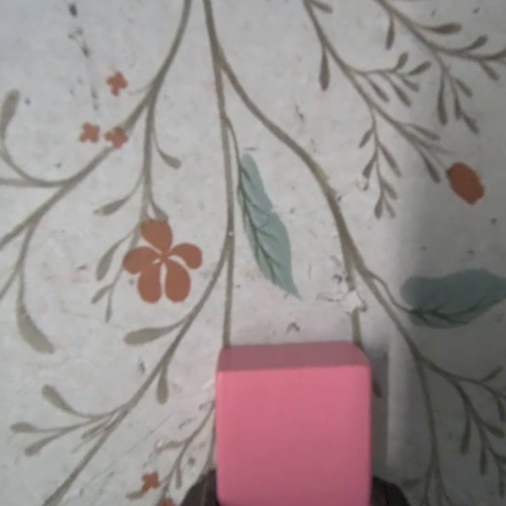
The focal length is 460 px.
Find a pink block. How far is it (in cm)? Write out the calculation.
Position in the image: (291, 392)
Edges: (220, 504), (369, 504)
Size in pixels = 369 − 220 = 149 px
Physical size ≈ 2.7 cm
Distance from the camera = focal length × physical size / size in pixels = 460 × 2.7 / 149 = 8.3 cm
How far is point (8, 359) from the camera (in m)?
0.091
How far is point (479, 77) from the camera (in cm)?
10.1
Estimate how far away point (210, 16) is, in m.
0.093
